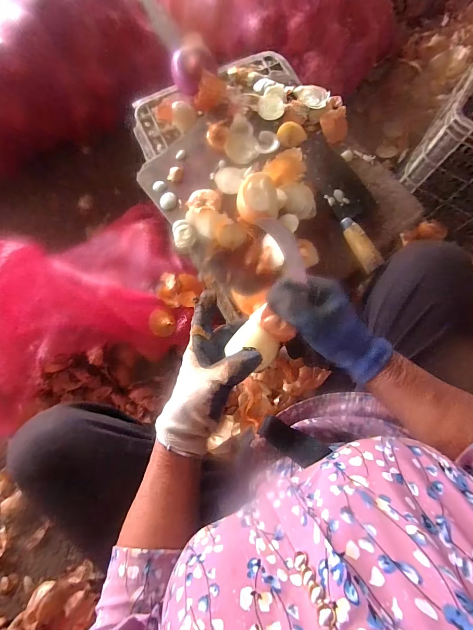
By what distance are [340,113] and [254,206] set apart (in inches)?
9.72

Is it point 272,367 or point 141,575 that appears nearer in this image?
point 141,575

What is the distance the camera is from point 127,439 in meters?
0.370

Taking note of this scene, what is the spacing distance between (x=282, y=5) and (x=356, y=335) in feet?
2.661

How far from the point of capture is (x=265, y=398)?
1.961 ft

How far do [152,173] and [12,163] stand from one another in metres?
0.539

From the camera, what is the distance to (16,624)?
0.588 m

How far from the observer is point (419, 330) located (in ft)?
1.267

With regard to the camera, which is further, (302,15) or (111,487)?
(302,15)

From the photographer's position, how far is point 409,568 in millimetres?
170

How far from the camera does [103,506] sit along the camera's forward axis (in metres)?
0.337

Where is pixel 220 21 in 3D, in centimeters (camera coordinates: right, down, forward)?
(-4.0, -72.5, 73.9)

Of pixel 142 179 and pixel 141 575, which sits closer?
pixel 141 575

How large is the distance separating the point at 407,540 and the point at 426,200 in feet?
2.459

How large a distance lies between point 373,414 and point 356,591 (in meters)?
0.254

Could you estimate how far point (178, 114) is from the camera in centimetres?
55.3

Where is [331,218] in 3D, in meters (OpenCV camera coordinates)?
(0.153, -0.155, 0.484)

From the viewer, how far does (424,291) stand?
14.89 inches

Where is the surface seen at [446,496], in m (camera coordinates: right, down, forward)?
(0.148, 0.128, 0.211)

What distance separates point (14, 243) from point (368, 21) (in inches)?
35.98

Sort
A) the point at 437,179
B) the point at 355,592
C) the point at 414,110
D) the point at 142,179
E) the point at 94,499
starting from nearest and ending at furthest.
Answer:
the point at 355,592, the point at 94,499, the point at 142,179, the point at 437,179, the point at 414,110

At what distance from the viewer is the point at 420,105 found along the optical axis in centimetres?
80.4

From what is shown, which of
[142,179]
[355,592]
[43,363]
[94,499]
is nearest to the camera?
[355,592]
